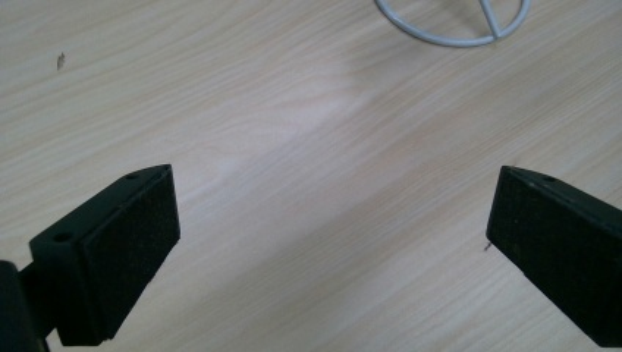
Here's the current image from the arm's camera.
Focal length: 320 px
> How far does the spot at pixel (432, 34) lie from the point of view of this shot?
Roughly 0.256 m.
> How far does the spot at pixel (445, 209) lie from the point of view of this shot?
Roughly 0.211 m.
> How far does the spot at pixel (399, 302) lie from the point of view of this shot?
Roughly 0.190 m.
